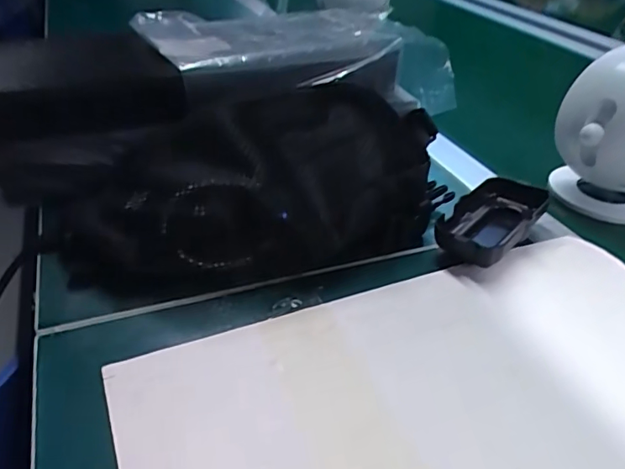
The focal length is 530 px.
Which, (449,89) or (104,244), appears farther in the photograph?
(449,89)

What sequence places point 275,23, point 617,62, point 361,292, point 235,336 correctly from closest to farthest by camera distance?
1. point 235,336
2. point 361,292
3. point 617,62
4. point 275,23

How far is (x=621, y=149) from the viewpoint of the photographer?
0.396 meters

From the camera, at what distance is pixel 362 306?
34.6cm

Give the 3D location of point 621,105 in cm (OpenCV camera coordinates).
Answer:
(22.4, -9.4, 38.3)

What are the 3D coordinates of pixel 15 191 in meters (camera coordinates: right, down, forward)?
(-0.232, -0.034, 0.413)

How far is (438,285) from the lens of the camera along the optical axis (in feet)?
1.170

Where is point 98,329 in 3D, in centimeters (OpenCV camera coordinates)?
(-12.7, 5.6, 31.3)

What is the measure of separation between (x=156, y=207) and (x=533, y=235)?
0.280m

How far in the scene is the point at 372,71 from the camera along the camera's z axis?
461 mm

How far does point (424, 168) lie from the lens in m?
0.427

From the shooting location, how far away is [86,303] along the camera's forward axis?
1.087 ft

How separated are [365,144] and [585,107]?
0.181 m

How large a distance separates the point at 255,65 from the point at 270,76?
2.4cm

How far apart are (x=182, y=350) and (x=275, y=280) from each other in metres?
0.079

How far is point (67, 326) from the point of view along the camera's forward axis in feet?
1.027

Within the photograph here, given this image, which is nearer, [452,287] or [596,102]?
[452,287]

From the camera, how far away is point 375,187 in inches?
14.45

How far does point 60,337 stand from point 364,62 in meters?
0.311

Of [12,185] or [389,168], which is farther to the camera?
[12,185]

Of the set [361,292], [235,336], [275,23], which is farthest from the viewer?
[275,23]

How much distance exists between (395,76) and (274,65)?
117 millimetres

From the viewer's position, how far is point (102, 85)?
1.220ft
